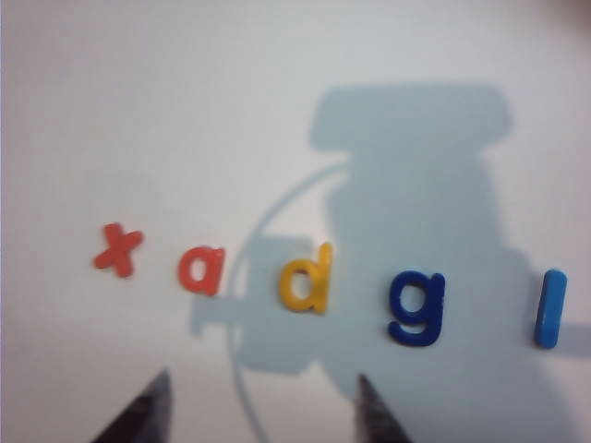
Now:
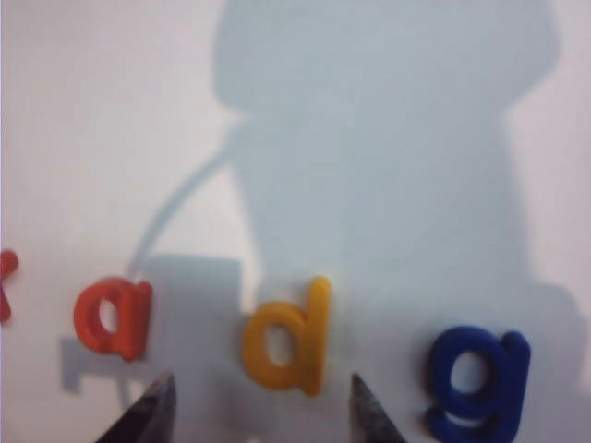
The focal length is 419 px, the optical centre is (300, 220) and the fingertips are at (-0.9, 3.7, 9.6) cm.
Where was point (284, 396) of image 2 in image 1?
[302, 317]
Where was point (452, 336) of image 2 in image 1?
[401, 275]
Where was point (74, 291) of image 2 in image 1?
[177, 254]
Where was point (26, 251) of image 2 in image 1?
[149, 231]
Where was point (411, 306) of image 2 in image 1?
[379, 260]
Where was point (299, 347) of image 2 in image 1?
[313, 284]
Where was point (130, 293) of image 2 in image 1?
[212, 254]
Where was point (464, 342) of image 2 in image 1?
[408, 278]
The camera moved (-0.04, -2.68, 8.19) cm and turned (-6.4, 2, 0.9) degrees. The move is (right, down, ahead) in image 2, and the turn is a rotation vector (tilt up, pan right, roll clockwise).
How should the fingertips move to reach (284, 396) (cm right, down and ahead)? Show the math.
Match in image 1: (302, 317)
Lens distortion: small
With the camera's turn undone = (302, 317) rotated by (6.4, -2, -0.9) degrees = (289, 269)
Shift in y = 269 - 396 = -127 px
Pixels from centre = 269 - 220 = 49 px
Depth = (focal length * move down - pixels from centre * move ahead) / shift = (419 * (-2.68) - 49 * 8.19) / (-127) = (-1122.92 - 401.31) / (-127) = -1524.23 / (-127) = 12.0 cm
Right of the camera = (x - centre x) * depth / focal length = (284 - 300) * 12.0 / 419 = -0.5 cm
Down from the camera = (y - centre y) * depth / focal length = (396 - 220) * 12.0 / 419 = 5.0 cm
From the fingertips = (right, down, depth) - fingertips = (-0.5, 5.0, 12.0) - (-0.9, 3.7, 9.6) = (0.4, 1.3, 2.4) cm
Between the fingers? no
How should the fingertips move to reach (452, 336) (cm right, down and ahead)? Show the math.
Match in image 1: (401, 275)
Lens distortion: small
With the camera's turn undone = (401, 275) rotated by (6.4, -2, -0.9) degrees = (385, 226)
Shift in y = 226 - 336 = -110 px
Pixels from centre = 226 - 220 = 6 px
Depth = (focal length * move down - pixels from centre * move ahead) / shift = (419 * (-2.68) - 6 * 8.19) / (-110) = (-1122.92 - 49.14) / (-110) = -1172.06 / (-110) = 10.7 cm
Right of the camera = (x - centre x) * depth / focal length = (452 - 300) * 10.7 / 419 = 3.9 cm
Down from the camera = (y - centre y) * depth / focal length = (336 - 220) * 10.7 / 419 = 3.0 cm
From the fingertips = (right, down, depth) - fingertips = (3.9, 3.0, 10.7) - (-0.9, 3.7, 9.6) = (4.8, -0.7, 1.1) cm
Between the fingers? maybe
